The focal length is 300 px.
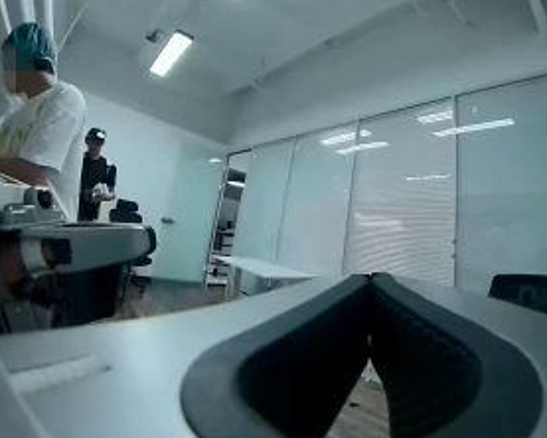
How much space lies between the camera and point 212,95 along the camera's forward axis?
5.434 metres

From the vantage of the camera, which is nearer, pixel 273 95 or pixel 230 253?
pixel 273 95

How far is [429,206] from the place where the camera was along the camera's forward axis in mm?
2253

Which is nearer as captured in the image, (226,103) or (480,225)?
(480,225)

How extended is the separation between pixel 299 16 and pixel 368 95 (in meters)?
1.311

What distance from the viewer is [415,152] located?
7.914 ft

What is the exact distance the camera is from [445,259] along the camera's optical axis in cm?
209.7

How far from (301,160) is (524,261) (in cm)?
284.0

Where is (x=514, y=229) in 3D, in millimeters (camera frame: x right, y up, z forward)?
(1631, -174, 1660)

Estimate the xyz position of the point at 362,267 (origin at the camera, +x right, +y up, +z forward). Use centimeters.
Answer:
(80.8, -47.9, 279.2)

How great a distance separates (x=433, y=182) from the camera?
2241 mm

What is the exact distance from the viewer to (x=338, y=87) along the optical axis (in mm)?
3416

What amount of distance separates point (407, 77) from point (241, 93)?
391.3cm

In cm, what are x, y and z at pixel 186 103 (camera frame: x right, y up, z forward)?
(-162.6, 195.2, 521.7)

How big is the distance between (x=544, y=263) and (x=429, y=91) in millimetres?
1799

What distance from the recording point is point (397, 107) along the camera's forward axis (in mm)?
2595

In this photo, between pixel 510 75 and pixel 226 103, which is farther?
pixel 226 103

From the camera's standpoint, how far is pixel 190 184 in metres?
5.410

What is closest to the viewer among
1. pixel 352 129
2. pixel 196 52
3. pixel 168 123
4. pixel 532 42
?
pixel 532 42

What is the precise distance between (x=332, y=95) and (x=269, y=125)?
143.5cm

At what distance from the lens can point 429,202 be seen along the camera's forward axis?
89.00 inches

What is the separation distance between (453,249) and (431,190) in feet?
1.757

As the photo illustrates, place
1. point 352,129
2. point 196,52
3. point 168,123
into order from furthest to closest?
point 168,123 > point 196,52 > point 352,129
